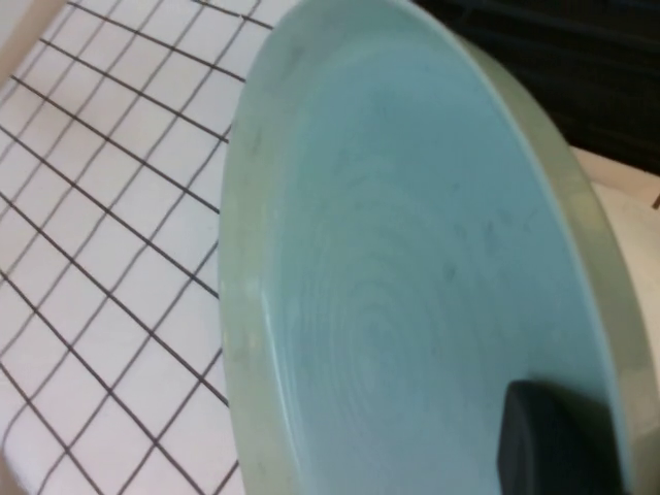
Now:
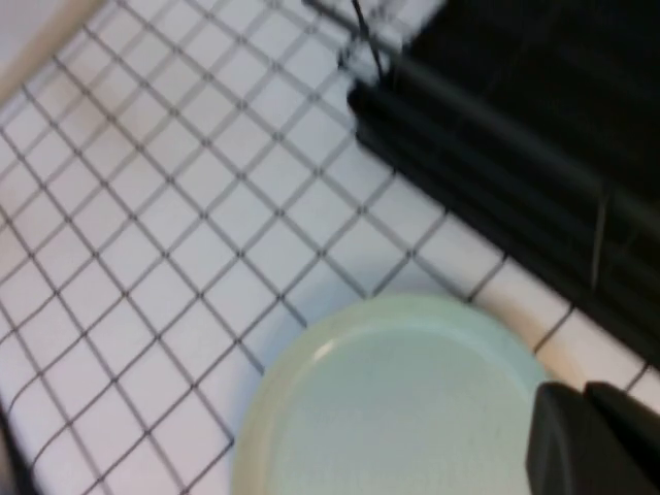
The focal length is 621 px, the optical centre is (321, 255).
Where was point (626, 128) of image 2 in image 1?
out of view
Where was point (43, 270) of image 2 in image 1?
[19, 289]
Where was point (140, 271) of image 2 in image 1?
[119, 263]
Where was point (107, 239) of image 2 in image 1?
[83, 241]
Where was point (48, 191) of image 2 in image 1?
[16, 207]
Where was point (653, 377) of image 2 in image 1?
out of view
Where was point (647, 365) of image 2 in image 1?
out of view
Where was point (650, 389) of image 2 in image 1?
out of view
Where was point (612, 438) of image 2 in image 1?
on the gripper
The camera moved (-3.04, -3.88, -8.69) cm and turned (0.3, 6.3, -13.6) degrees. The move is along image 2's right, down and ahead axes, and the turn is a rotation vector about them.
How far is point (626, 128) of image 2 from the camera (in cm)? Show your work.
In image 1: out of view, so can't triangulate
Depth by eye ≈ 39.5 cm
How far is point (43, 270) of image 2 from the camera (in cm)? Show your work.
In image 1: (19, 289)
Lens distortion: small
Corrected for the turn = (19, 289) rotated by (-0.3, -6.3, 13.6) degrees = (-70, 210)
Shift in x = -70 - 43 = -113 px
Pixels from centre = -70 - 321 = -391 px
Depth = (focal length · move right - pixels from centre · move ahead) / shift = (621 · (-3.04) - (-391) · (-8.69)) / (-113) = (-1887.84 - 3397.79) / (-113) = -5285.63 / (-113) = 46.8 cm
